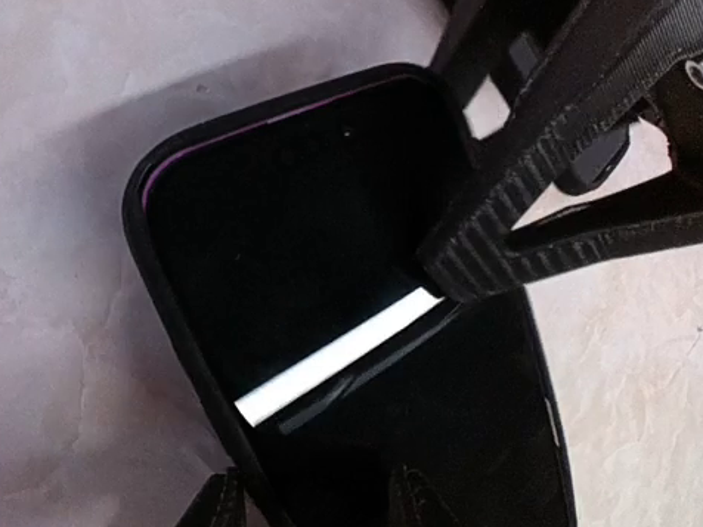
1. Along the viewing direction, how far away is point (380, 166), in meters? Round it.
Approximately 0.11 meters.
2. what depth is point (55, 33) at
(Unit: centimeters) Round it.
Point (55, 33) sits about 11 centimeters away.
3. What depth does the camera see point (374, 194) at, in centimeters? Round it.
I'd estimate 11 centimeters.
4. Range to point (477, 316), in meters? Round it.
It's 0.12 meters away.
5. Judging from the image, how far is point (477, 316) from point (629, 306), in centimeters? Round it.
Looks like 13 centimeters.
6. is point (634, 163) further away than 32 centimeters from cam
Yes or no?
No.
